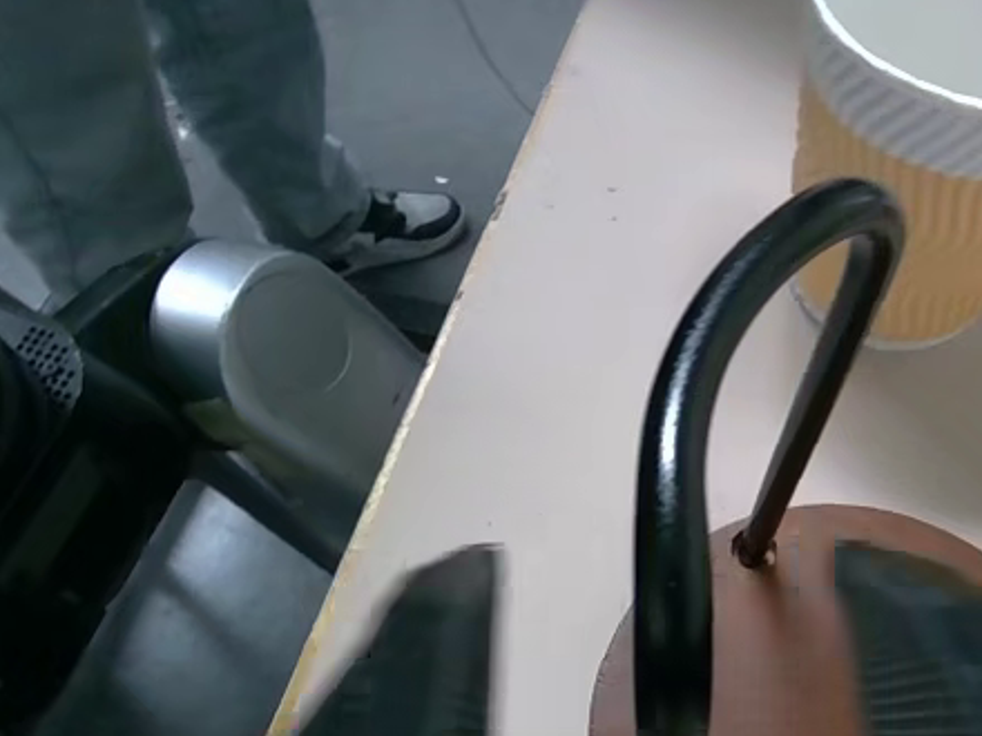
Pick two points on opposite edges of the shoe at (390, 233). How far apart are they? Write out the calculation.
True span ≈ 9.4 cm
Edge pixels: (381, 191), (396, 261)
Span in pixels = √((396 − 381)² + (261 − 191)²) = 72 px
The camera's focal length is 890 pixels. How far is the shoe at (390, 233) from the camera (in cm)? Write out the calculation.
Distance from the camera = focal length × true span ÷ span in pixels = 890 × 9.4 ÷ 72 = 116.2 cm
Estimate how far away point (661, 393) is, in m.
0.08
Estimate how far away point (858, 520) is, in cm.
19.9
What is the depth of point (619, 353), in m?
0.23
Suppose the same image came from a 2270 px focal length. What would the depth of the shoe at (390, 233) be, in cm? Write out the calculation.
Distance from the camera = focal length × true span ÷ span in pixels = 2270 × 9.4 ÷ 72 = 296.4 cm
